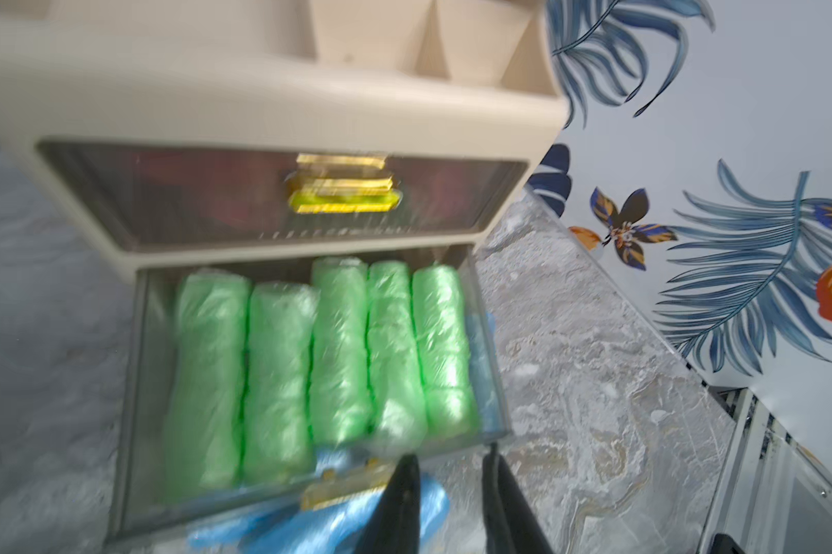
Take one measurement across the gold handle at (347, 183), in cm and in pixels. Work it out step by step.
True size: about 4.6 cm
Opposite edges: (287, 183), (393, 183)
Apparent size = 393 - 287 = 106 px
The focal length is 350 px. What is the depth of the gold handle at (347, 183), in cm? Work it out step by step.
Depth = focal length * true size / apparent size = 350 * 4.6 / 106 = 15.2 cm
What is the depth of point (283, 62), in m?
0.113
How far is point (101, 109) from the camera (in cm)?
10.1
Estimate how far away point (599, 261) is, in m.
0.584
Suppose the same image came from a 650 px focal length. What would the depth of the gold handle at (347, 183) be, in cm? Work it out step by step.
Depth = focal length * true size / apparent size = 650 * 4.6 / 106 = 28.2 cm
